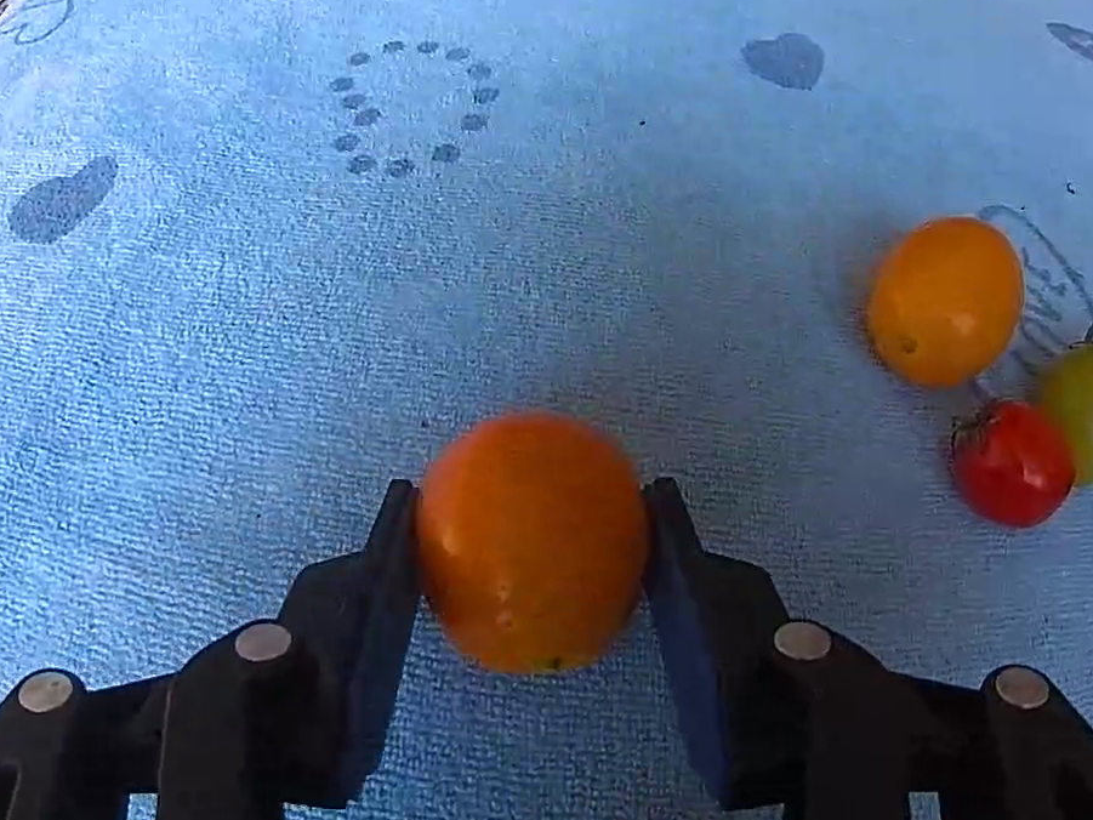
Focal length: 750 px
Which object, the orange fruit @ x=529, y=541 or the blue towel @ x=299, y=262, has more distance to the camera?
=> Of the pair the orange fruit @ x=529, y=541 and the blue towel @ x=299, y=262, the one farther out is the blue towel.
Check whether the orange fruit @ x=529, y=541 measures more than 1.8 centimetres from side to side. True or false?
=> True
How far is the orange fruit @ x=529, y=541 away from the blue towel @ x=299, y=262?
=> The straight-line distance between the orange fruit @ x=529, y=541 and the blue towel @ x=299, y=262 is 9.9 centimetres.
